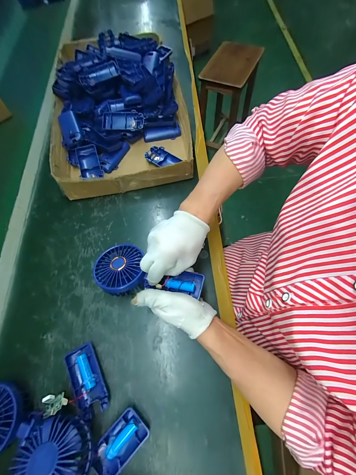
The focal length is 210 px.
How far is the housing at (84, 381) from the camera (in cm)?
32.6
